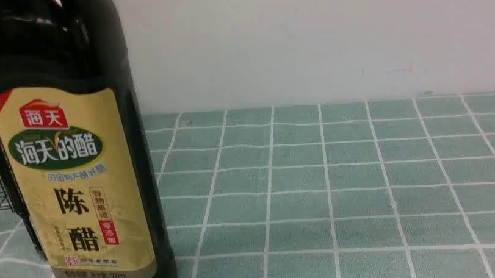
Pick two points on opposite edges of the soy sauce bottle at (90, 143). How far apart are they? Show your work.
Actual span ≈ 6.6 cm
Edges: (8, 162), (143, 132)
Span in pixels = √((143 - 8)² + (162 - 132)²) = 138 px
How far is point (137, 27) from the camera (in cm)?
53.5
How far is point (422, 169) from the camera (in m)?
0.462
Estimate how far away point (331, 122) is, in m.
0.543
